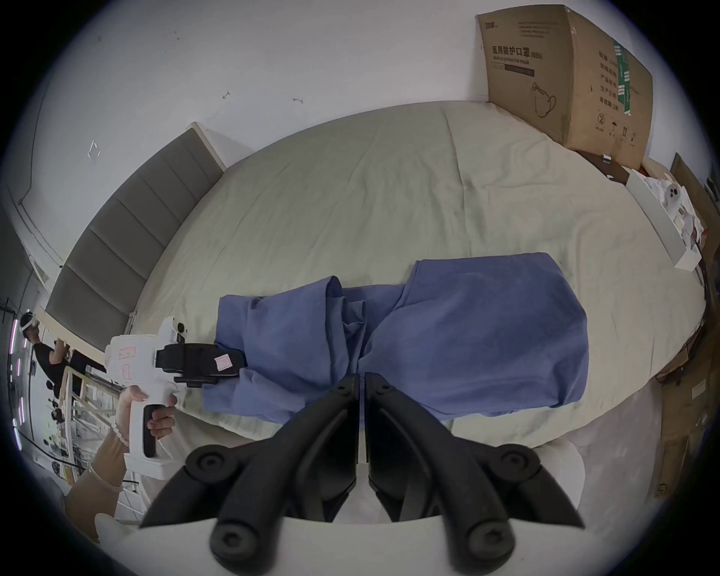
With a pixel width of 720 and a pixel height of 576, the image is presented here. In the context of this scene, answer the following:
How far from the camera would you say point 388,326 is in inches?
7.98

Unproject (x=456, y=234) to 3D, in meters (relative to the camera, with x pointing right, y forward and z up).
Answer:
(0.128, 0.257, 0.071)

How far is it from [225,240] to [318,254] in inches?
11.43

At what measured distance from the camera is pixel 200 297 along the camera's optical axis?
35.0 cm

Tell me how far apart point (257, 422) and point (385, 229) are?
0.305 m

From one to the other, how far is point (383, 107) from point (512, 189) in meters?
0.854

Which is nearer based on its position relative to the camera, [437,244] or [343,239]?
[437,244]

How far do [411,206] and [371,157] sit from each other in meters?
0.232

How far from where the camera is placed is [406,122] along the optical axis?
0.553m

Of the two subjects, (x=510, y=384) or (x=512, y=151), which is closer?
(x=510, y=384)

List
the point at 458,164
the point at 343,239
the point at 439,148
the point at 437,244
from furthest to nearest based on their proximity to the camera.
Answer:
1. the point at 439,148
2. the point at 458,164
3. the point at 343,239
4. the point at 437,244

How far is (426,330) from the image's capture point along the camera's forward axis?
0.191m

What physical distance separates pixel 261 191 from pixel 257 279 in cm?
34.4

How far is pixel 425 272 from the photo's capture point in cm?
23.2

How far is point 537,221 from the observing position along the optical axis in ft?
0.765

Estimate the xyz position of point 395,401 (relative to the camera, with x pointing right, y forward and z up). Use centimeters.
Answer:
(1.4, 7.8, -4.6)

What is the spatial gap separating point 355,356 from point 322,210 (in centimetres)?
27.6

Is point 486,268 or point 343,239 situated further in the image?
point 343,239

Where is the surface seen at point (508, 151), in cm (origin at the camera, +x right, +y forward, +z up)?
(34.3, 34.4, 31.5)

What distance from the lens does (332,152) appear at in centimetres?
52.5

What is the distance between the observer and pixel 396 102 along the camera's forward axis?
73.8cm

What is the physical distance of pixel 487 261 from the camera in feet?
0.711

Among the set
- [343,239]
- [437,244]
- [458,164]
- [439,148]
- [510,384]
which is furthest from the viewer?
[439,148]
